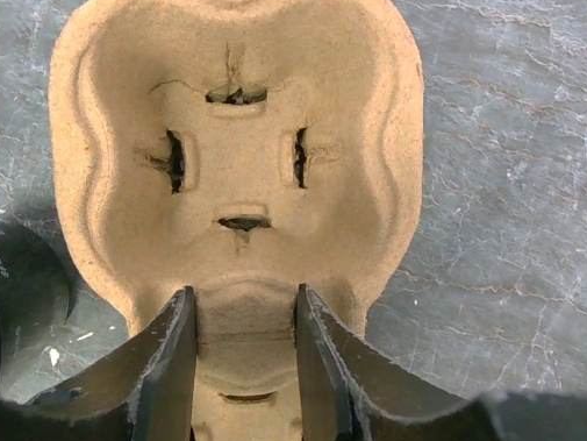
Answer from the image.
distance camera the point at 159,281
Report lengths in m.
0.150 m.
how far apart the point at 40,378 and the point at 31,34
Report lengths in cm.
15.5 cm.
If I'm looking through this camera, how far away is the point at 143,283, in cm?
14.7 cm.
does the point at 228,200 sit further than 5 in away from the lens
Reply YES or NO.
YES.
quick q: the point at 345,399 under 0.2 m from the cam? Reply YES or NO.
YES.
